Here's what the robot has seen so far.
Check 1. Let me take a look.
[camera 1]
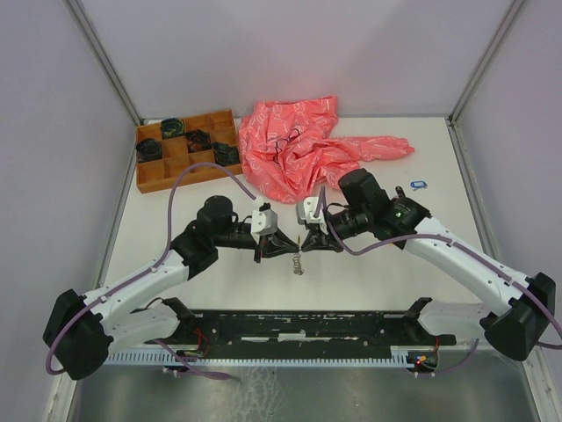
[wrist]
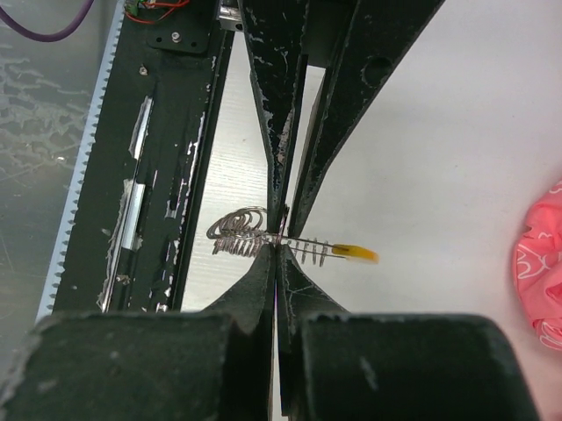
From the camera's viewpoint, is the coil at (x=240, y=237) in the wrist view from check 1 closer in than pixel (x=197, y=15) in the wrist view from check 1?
Yes

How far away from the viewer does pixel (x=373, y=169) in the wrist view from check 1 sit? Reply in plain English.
Close to 37.0 cm.

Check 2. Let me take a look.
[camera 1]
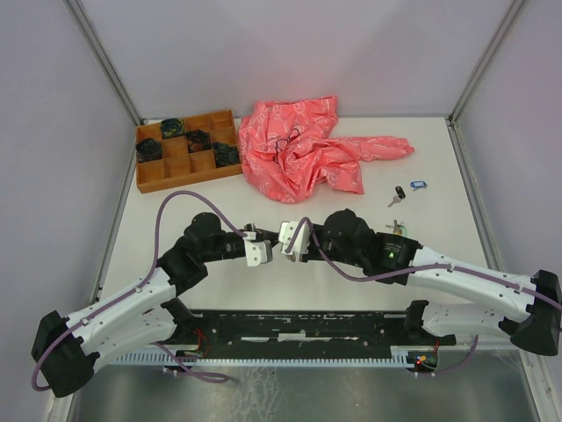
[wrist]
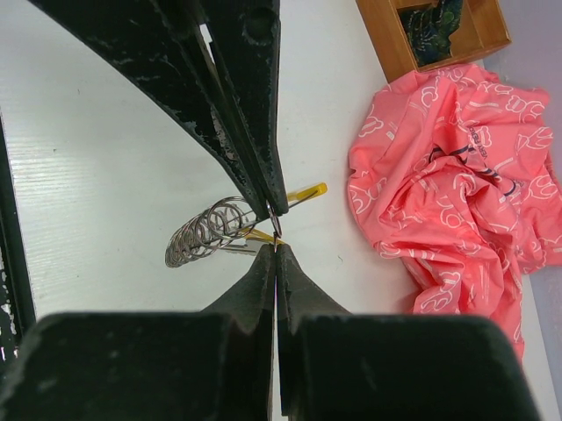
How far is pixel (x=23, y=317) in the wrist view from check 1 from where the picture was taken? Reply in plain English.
I'd estimate 33.9 cm.

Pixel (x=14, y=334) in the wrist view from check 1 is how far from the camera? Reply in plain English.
It's 33.6 cm away.

